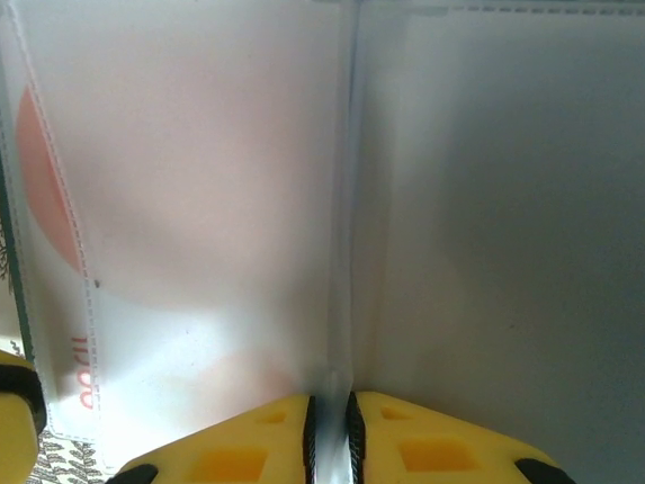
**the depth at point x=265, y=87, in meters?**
0.072

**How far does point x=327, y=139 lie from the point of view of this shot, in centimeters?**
7.2

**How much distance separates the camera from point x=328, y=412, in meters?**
0.088

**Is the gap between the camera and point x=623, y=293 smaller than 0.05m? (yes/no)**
No

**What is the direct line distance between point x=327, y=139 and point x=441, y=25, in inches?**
1.0

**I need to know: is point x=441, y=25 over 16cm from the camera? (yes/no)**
No

